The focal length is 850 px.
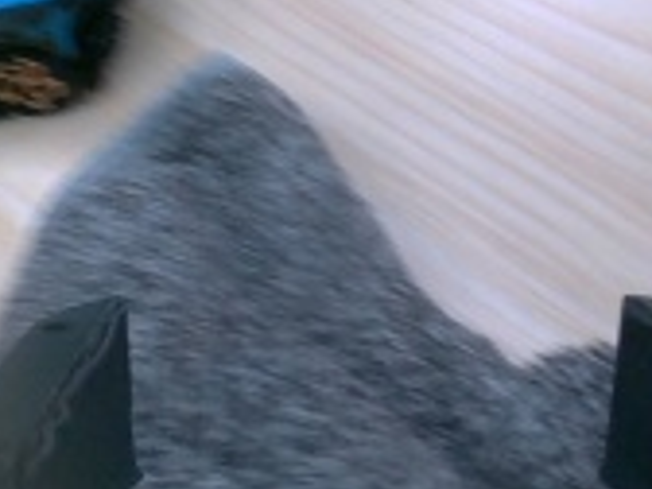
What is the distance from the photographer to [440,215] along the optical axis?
0.593ft

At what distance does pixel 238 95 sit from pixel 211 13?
48 mm

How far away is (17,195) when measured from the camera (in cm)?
19.7

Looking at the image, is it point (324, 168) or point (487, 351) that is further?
point (324, 168)

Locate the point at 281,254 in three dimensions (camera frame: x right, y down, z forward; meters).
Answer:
(-0.009, 0.002, 0.169)

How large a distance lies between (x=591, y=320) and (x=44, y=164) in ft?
0.422

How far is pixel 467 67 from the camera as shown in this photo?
20.4cm

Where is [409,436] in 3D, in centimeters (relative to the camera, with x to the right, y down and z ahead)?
(1.4, 3.3, 14.2)

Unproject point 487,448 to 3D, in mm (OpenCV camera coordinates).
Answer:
(26, 33, 136)

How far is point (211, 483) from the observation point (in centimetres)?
13.6

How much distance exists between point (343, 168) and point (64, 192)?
0.061m

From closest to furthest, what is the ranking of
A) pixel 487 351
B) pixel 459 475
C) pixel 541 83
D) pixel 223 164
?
1. pixel 459 475
2. pixel 487 351
3. pixel 223 164
4. pixel 541 83

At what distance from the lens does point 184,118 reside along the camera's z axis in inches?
7.24

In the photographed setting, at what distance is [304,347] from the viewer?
0.520 feet

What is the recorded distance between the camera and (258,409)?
14.8 centimetres

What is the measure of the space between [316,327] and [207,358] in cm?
2.1

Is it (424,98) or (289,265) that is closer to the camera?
(289,265)

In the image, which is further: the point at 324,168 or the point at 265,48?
the point at 265,48

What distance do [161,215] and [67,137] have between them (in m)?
0.048

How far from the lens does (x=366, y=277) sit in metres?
0.166

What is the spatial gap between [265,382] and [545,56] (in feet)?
0.347

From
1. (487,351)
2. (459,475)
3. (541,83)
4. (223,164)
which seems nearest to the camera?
(459,475)

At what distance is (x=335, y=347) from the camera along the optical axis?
158 millimetres
